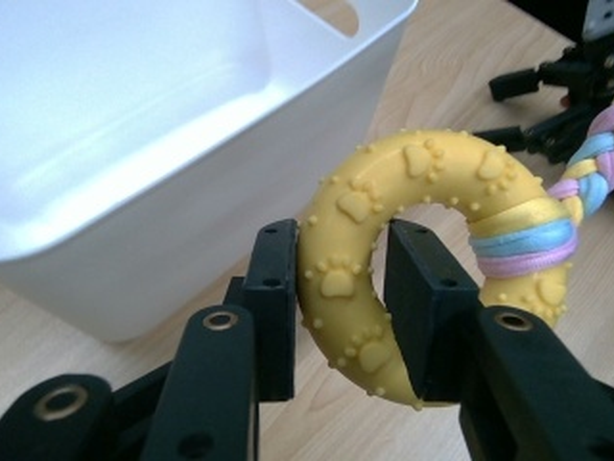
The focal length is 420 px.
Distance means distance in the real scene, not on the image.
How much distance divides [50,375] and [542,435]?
11.02 inches

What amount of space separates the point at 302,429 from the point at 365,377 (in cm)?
18.3

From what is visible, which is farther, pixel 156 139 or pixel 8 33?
pixel 156 139

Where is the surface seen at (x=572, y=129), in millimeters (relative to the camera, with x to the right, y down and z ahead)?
(199, -76, 313)

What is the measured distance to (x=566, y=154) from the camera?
0.326 meters

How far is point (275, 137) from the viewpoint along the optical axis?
0.196 m

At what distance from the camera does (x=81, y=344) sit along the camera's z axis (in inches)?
10.27

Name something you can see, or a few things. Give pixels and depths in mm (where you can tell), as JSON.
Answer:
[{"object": "ring toy", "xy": [346, 279]}, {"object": "white bin", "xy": [133, 125], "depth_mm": 336}]

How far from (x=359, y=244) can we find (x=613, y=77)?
33.1 centimetres

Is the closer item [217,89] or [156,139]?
[156,139]

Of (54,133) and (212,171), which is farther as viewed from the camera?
(54,133)

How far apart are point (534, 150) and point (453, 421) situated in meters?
0.212

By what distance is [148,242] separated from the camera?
181mm

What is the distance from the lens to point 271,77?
37.4 centimetres

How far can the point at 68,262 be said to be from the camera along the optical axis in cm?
14.9

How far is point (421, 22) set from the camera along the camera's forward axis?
1.492ft

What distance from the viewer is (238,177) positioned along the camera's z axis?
7.85 inches

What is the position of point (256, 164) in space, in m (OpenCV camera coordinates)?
(-0.025, -0.032, 0.202)
